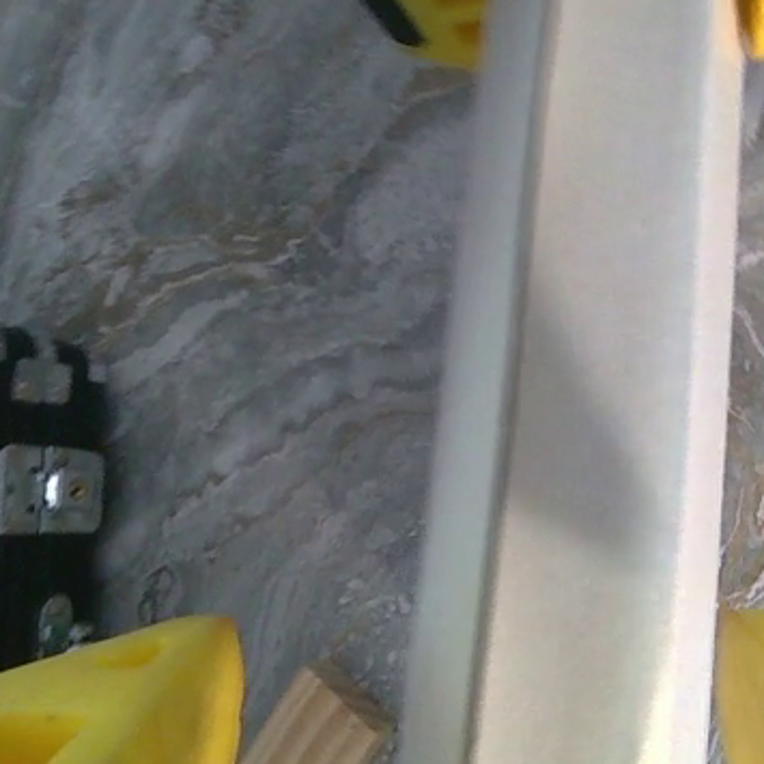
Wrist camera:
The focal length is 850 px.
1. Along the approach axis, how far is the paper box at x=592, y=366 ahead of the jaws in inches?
0.4 in
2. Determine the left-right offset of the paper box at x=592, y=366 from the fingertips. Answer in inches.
0.5 in to the right
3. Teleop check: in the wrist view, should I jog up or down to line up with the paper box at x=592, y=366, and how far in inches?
1.2 in up
